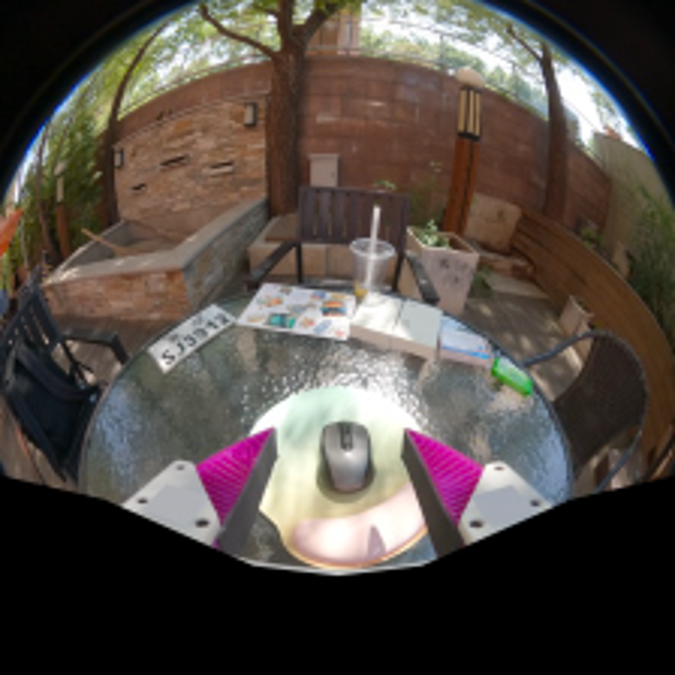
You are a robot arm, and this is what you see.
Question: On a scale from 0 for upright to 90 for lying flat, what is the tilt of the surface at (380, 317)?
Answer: 88°

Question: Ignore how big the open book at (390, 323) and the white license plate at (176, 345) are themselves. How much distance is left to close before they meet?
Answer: 22.3cm

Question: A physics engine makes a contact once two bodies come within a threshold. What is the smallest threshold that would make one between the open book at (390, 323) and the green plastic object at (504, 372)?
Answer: 10.7cm

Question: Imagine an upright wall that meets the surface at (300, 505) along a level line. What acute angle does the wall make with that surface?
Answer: 89°

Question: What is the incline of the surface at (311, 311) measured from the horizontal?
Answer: 1°

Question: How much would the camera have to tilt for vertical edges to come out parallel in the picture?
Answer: 41°

